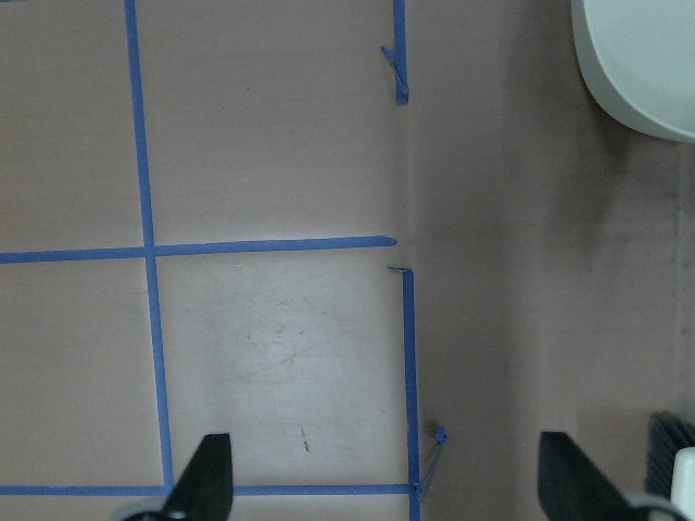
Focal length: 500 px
<question>What's the depth to the spot at (493,312) in m? Leave out the unit.</question>
<answer>0.459</answer>
<question>Is the spot at (59,502) less than 0.3 m away from where the picture was taken?</question>
<answer>no</answer>
<question>What's the camera's distance to the spot at (474,287) in m? Leave out the unit.</question>
<answer>0.458</answer>
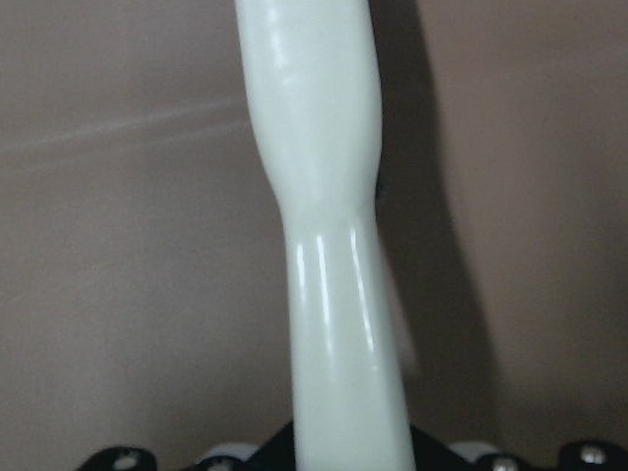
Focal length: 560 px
<question>What's the depth to the spot at (420,360) in m? Leave out the unit.</question>
<answer>0.198</answer>
<question>Is the spot at (199,30) less than 0.093 m away from where the picture was taken?</question>
<answer>no</answer>
<question>What's the camera's distance to the spot at (332,152) in m? Leave out the unit.</question>
<answer>0.135</answer>
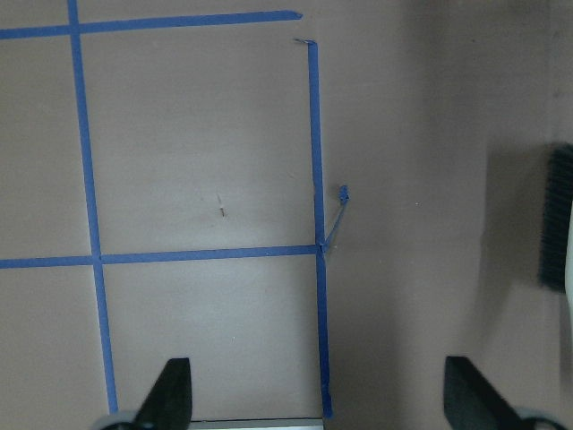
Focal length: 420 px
<question>What's the depth to the spot at (8,295) in m? Leave out the unit.</question>
<answer>0.454</answer>
<question>Is the spot at (461,81) less than 0.7 m away from where the picture was taken?</question>
<answer>yes</answer>
<question>What's the camera's distance to the spot at (431,317) in m? Leave out the unit.</question>
<answer>0.449</answer>
